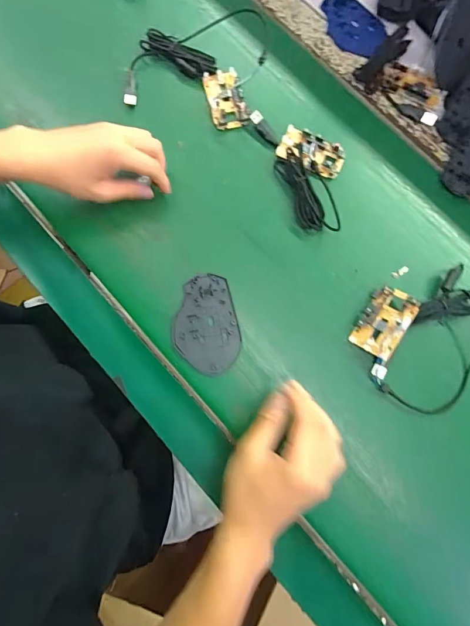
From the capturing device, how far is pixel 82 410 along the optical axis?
38.5 cm

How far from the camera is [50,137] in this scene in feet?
1.127

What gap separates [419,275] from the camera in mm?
435

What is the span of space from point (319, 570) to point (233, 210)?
39.7cm

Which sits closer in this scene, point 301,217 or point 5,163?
point 5,163

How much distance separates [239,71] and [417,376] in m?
0.433

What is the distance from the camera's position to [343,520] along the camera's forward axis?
390 mm

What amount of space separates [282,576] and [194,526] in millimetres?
222

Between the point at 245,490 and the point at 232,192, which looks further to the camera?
the point at 232,192

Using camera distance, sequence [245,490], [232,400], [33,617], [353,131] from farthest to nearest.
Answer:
[353,131] → [232,400] → [245,490] → [33,617]

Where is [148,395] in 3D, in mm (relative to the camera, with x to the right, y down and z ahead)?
(-94, 88, 395)

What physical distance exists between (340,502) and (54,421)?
0.974ft

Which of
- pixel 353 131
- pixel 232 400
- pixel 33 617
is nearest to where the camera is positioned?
pixel 33 617

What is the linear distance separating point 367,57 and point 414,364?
1.328 feet

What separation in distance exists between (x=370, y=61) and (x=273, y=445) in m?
0.494

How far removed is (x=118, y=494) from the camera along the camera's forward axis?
38.9 cm

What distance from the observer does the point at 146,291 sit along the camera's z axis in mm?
415

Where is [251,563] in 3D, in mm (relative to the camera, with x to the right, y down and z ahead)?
(14, 217, 330)

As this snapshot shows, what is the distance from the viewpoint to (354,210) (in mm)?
435

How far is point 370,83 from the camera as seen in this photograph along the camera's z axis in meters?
0.457

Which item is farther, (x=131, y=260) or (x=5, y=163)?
(x=131, y=260)

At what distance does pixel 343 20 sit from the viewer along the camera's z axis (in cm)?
47.4

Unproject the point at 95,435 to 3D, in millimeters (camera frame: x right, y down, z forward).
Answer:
(-150, 131, 392)
